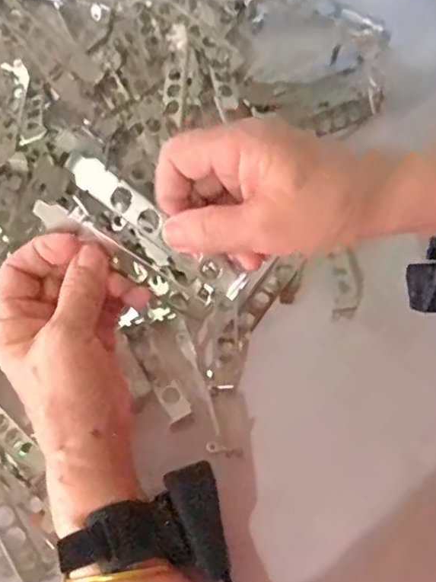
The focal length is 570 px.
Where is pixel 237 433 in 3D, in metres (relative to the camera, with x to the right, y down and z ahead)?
(0.014, 0.104, 0.395)

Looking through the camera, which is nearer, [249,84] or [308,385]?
[308,385]

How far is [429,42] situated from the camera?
0.580 m

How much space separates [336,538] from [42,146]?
0.373 m

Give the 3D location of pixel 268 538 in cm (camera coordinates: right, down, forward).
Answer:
(3.5, 17.1, 36.4)

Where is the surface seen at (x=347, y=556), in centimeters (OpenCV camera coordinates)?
(9.0, 18.4, 36.3)

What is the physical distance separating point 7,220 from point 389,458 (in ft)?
1.116

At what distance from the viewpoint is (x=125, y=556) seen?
294mm

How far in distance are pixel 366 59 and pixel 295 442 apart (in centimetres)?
34.7

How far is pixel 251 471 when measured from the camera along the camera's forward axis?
384 mm

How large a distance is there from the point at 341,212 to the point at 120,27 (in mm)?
344

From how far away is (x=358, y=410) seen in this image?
414mm

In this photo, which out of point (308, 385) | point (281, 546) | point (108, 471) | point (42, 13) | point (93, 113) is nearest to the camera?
point (108, 471)

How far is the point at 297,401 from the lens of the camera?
1.355 ft

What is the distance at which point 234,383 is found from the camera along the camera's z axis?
16.26 inches

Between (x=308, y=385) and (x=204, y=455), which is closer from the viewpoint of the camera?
(x=204, y=455)

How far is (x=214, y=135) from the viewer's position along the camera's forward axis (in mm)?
336

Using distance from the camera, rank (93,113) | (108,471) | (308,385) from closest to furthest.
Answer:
1. (108,471)
2. (308,385)
3. (93,113)

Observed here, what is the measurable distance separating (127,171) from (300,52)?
0.655ft

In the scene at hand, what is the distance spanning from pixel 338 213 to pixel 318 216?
1.1 cm

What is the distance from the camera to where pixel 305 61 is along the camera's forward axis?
56.8cm

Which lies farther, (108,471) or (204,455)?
(204,455)

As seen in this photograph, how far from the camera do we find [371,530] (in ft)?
1.224
